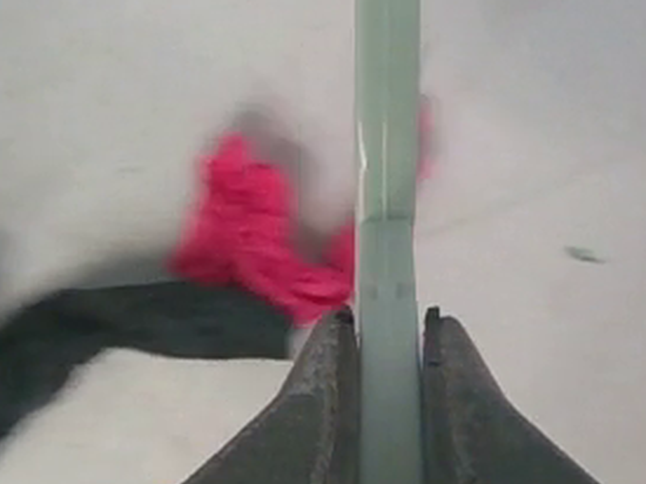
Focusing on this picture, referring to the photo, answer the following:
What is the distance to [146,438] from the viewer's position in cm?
37.3

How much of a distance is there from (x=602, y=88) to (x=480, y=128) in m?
0.045

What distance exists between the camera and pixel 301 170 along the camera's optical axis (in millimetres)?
349

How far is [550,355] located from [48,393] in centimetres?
17.8

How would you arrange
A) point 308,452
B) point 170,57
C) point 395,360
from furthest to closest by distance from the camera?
1. point 170,57
2. point 395,360
3. point 308,452

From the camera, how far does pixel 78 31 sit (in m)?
0.338

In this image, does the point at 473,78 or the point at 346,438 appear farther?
the point at 473,78

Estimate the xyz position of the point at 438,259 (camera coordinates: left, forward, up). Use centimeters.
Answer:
(-4.2, 35.8, -0.6)

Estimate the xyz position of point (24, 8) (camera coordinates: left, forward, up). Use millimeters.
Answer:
(96, 336, 76)

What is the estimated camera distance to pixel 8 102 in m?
0.343

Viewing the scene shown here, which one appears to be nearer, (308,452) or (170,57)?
(308,452)

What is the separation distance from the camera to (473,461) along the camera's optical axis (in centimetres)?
9.2

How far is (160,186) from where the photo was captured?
0.350 m

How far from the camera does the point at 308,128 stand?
13.60 inches

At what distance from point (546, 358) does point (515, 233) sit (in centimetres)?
4.9

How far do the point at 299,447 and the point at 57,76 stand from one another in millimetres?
270

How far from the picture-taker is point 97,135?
1.135 ft

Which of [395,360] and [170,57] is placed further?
[170,57]

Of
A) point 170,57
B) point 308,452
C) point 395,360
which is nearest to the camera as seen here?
point 308,452

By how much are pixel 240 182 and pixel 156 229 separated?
3.7 cm

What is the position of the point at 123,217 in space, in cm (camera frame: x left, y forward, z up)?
(6.7, 35.3, 0.9)

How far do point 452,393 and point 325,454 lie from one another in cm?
2.2

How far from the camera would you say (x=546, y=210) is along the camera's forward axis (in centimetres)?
35.4
